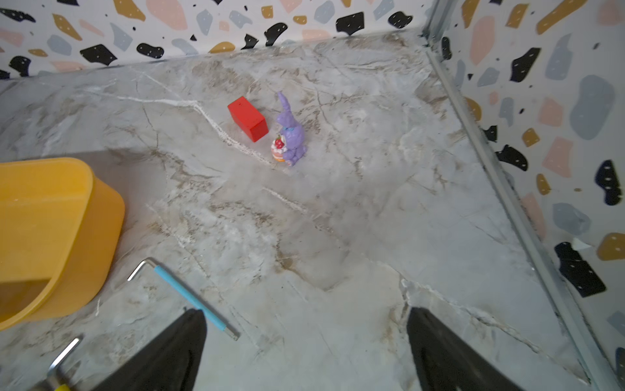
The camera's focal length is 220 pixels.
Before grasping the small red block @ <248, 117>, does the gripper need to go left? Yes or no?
Yes
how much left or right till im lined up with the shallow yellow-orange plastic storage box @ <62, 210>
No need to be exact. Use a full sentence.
For the fingers to line up with the shallow yellow-orange plastic storage box @ <62, 210>, the hand should shift 33 centimetres left.
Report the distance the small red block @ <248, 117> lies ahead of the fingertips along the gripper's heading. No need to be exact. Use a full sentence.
To be level with the small red block @ <248, 117>, the gripper must still advance 26 centimetres.
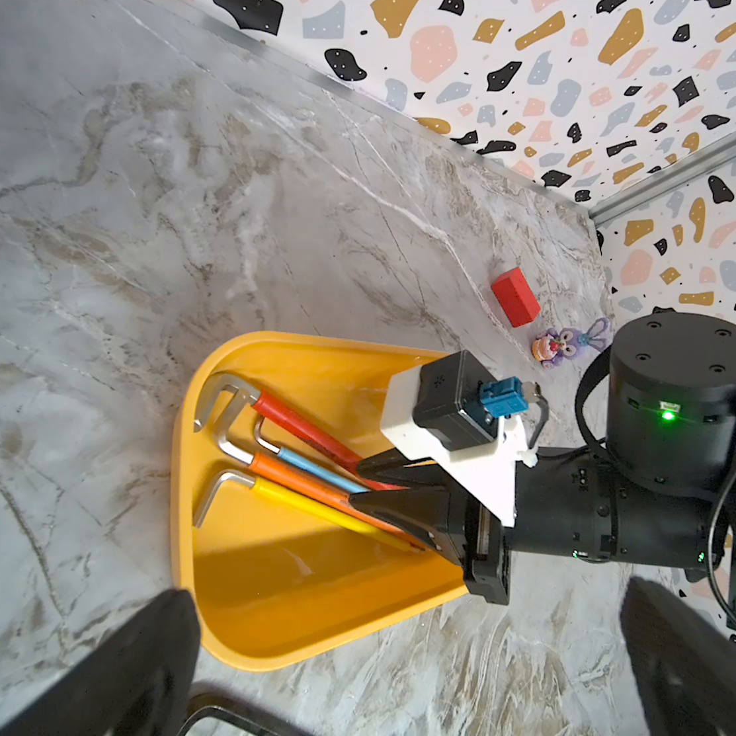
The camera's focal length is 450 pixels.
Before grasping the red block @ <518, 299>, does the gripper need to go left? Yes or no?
No
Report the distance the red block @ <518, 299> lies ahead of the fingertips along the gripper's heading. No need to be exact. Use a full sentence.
To be level with the red block @ <518, 299>, the gripper must still advance 42 centimetres.
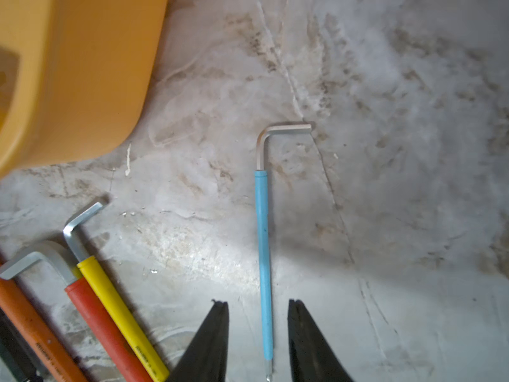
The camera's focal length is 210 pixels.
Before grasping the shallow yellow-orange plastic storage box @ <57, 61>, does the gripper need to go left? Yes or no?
Yes
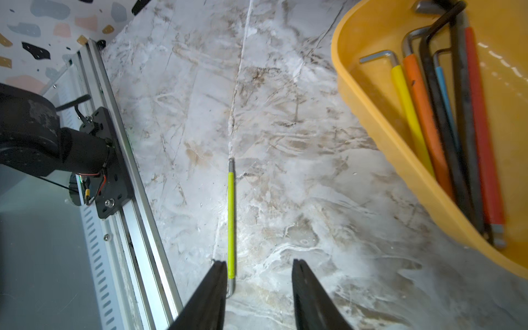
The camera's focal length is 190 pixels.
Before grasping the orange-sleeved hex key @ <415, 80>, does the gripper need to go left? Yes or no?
No
